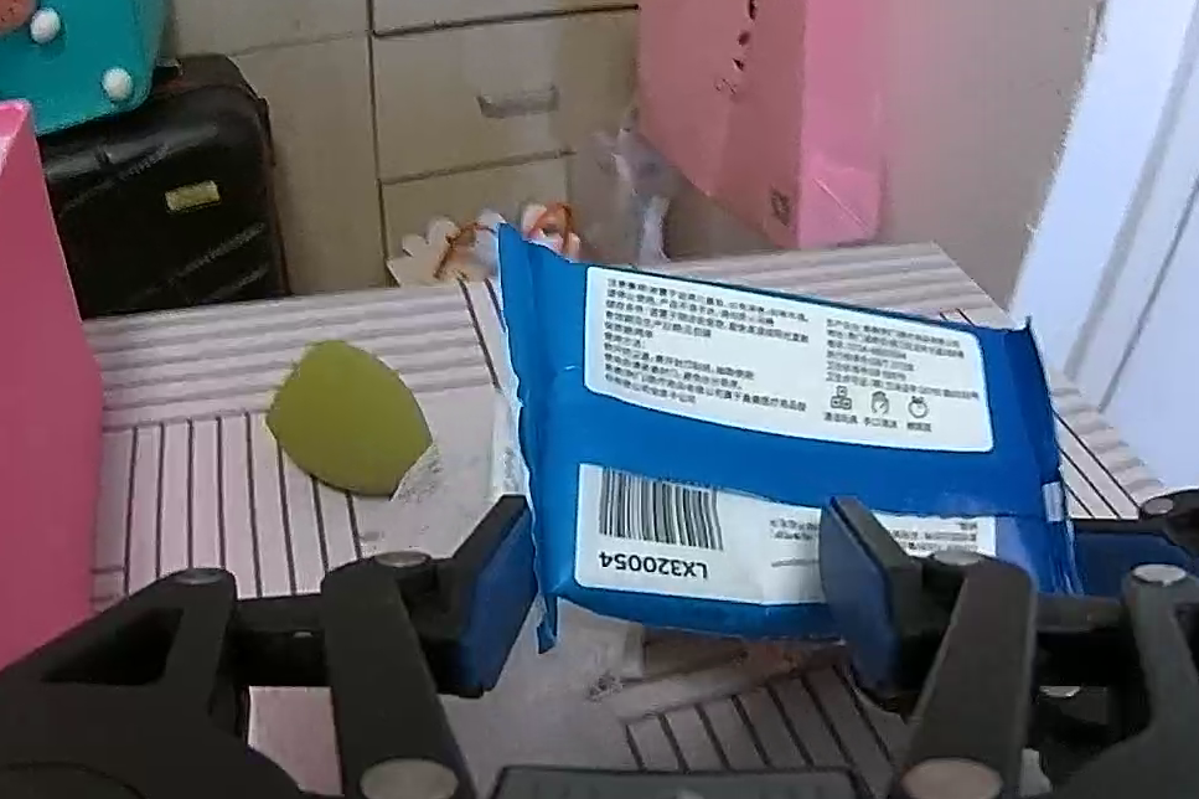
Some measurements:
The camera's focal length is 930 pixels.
- Width of the green soft block please.
- Roughly 4.5 cm.
- The blue pack or the green soft block, which one's closer?
- The blue pack.
- Tell me the distance between the blue pack at (x=693, y=426) and the green soft block at (x=349, y=421).
- Roughly 12.8 cm.
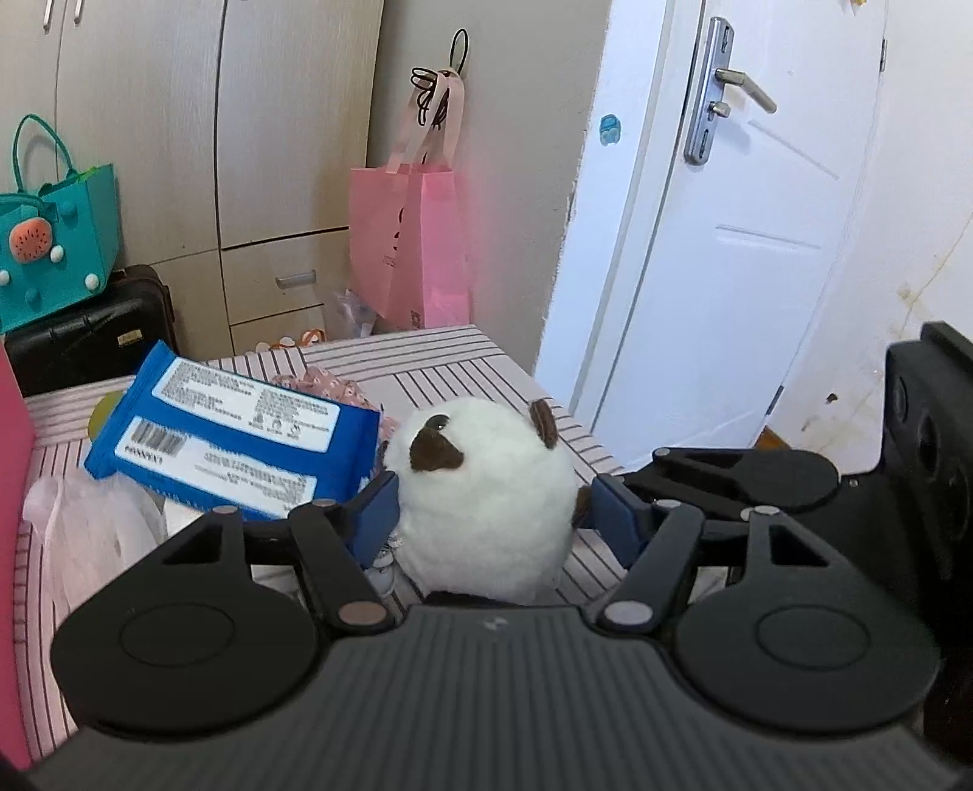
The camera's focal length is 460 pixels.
- Width of the white plush animal please.
- Roughly 5.8 cm.
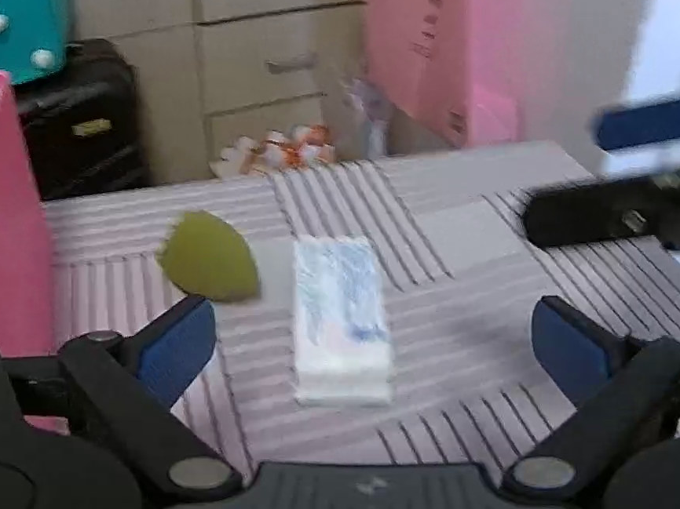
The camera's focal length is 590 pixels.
- Width of the small white packet at (x=341, y=321) please.
- Roughly 4.0 cm.
